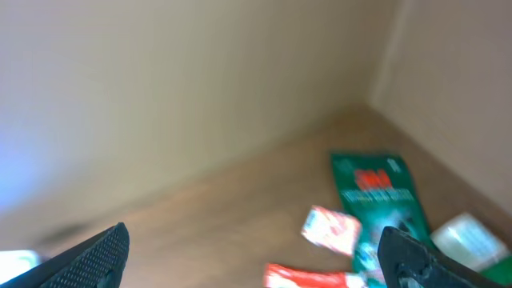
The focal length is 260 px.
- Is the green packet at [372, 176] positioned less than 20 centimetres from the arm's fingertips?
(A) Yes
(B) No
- (B)
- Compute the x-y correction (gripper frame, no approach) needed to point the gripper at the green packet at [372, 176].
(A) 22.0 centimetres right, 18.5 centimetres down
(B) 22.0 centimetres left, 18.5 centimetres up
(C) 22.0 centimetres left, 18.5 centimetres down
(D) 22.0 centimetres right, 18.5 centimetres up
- (A)
